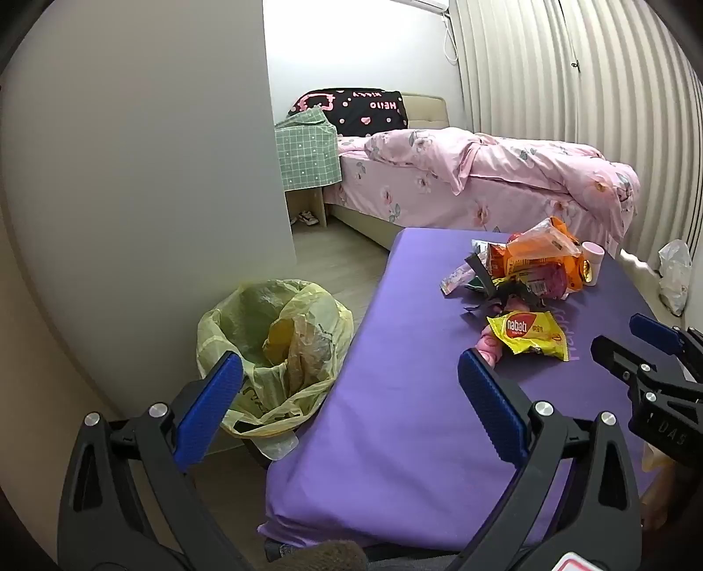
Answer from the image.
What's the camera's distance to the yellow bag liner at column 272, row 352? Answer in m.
0.39 m

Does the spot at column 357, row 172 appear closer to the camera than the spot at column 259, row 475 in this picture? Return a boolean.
false

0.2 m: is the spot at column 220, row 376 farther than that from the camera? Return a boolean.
false

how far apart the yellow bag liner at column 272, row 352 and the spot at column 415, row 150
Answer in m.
0.91 m

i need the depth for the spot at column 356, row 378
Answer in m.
0.29 m

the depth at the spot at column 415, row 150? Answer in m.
0.95 m

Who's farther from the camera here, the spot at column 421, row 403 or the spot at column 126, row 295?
the spot at column 126, row 295

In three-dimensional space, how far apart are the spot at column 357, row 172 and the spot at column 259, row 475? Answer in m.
1.60 m

